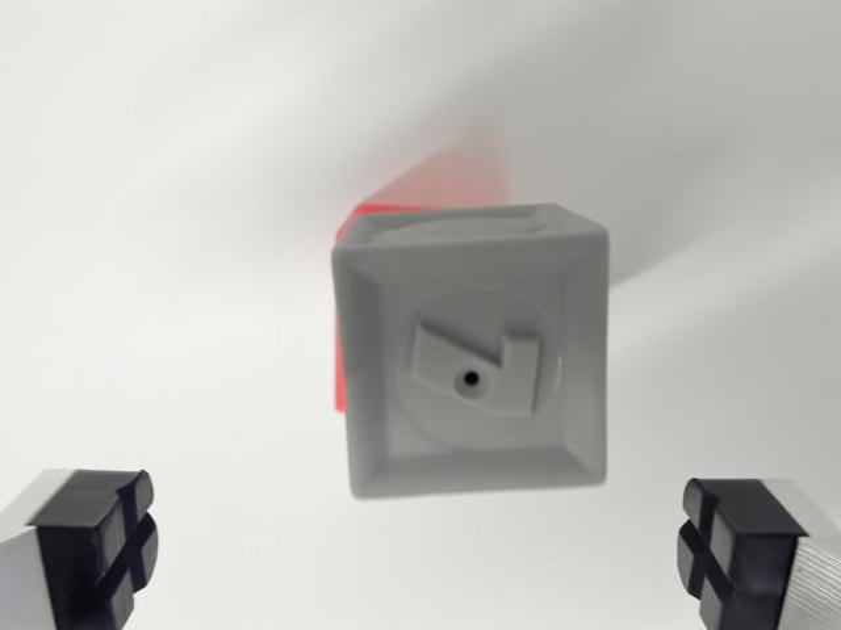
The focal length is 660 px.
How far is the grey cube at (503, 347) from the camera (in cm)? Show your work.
True span ≈ 5.2 cm
Edge pixels: (343, 356), (604, 342)
Span in pixels = √((604 - 343)² + (356 - 342)²) = 261 px
Distance = focal length · true span / span in pixels = 660 · 5.2 / 261 = 13.1 cm
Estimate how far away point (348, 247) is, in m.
0.13
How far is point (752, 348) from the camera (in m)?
0.24
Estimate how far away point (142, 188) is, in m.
0.23
